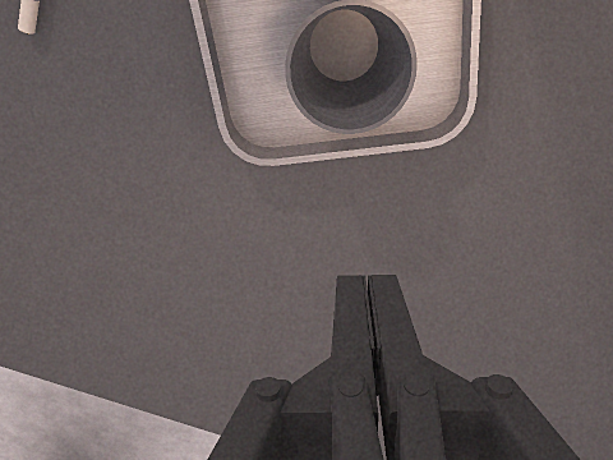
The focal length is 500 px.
distance camera the tray at (268, 110)
Tell me briefly. Looks like 388 millimetres.
distance camera the cup at (350, 67)
Tell me briefly. Looks like 367 millimetres.
distance camera the spot at (273, 210)
Tell me briefly. Looks like 438 millimetres.
distance camera the spot at (424, 63)
Tell me briefly. Looks like 369 millimetres.
distance camera the spot at (450, 157)
Tell me briefly. Looks like 411 millimetres.
distance camera the spot at (387, 257)
Tell me briefly. Looks like 463 millimetres.
Which has the lower depth value, the spot at (55, 285) or the spot at (234, 168)? Tell me briefly. The spot at (234, 168) is nearer.
